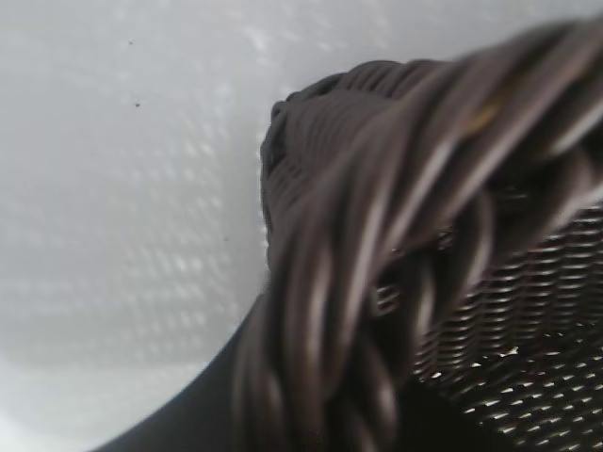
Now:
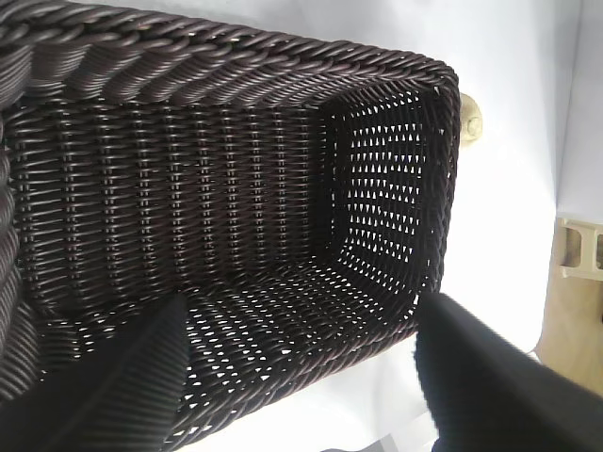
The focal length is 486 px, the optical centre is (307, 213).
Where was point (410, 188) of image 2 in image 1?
out of view
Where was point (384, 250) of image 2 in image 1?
out of view
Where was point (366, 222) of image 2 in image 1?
out of view
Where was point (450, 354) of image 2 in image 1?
on the gripper
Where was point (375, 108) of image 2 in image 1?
out of view
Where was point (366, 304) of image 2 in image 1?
out of view
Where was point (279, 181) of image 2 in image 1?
out of view
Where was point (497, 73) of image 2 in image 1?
out of view
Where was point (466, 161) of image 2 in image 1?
out of view
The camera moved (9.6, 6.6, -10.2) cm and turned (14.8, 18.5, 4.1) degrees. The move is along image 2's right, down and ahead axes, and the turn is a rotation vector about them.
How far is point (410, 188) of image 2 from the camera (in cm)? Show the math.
In image 1: out of view, so can't triangulate
Depth: about 32.2 cm
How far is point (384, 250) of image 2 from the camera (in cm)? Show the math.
In image 1: out of view, so can't triangulate
Depth: about 34.3 cm
